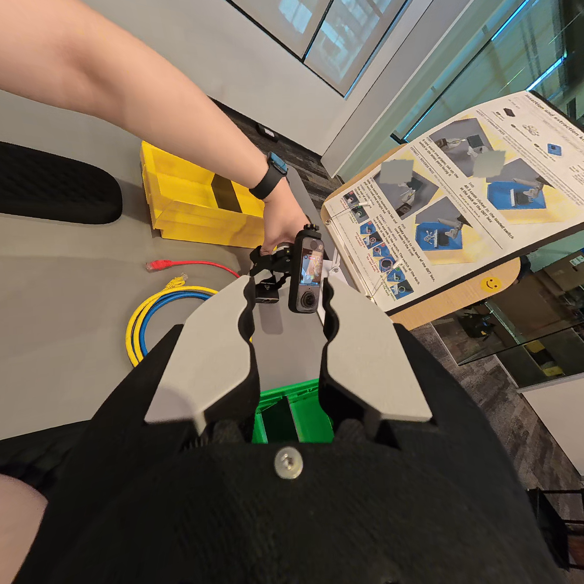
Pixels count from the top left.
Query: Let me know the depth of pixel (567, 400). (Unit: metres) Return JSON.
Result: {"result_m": 2.753}
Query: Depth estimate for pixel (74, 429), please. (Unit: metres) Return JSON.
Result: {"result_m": 0.245}
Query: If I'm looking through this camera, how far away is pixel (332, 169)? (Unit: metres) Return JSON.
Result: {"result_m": 3.453}
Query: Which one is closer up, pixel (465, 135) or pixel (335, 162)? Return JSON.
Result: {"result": "pixel (465, 135)"}
